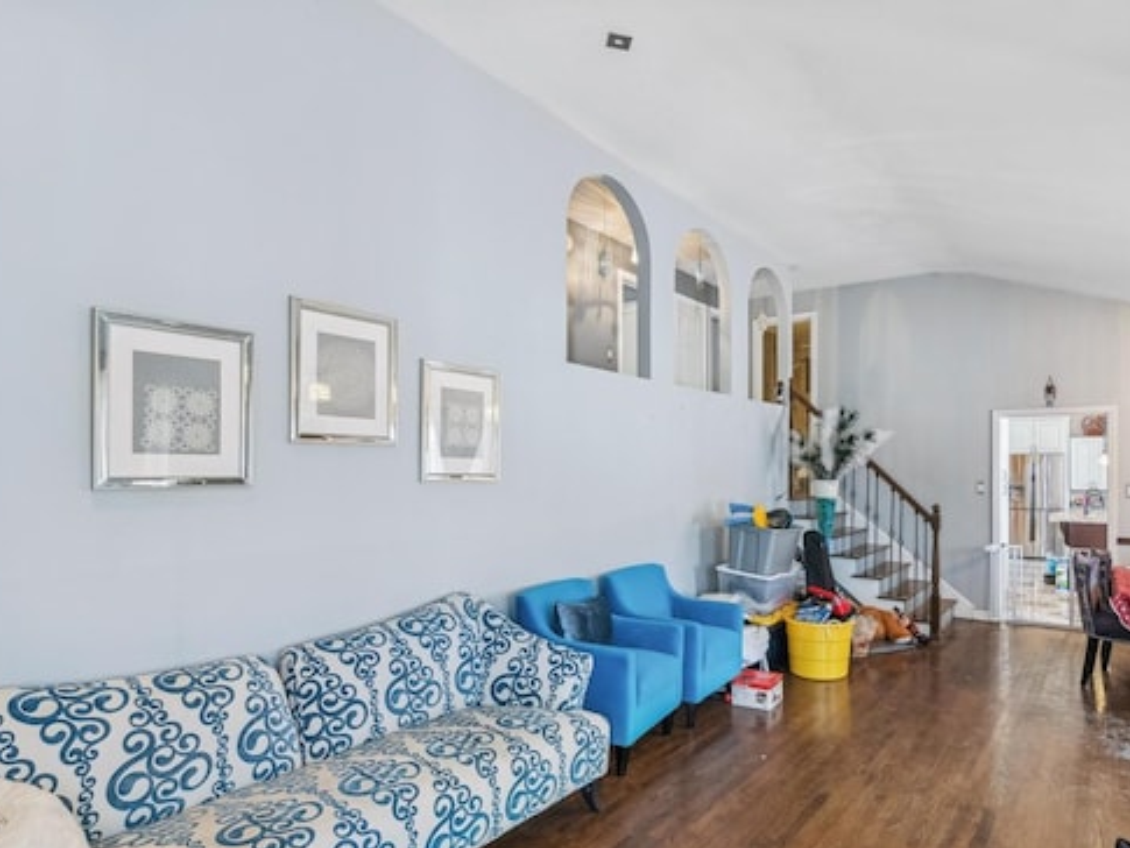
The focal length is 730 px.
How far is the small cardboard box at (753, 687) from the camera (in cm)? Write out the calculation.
Edges: (729, 689), (783, 689)
Actual size ~ 33.4 cm
Apparent size = 783 - 729 = 54 px
Depth = focal length * actual size / apparent size = 730 * 33.4 / 54 = 451.5 cm
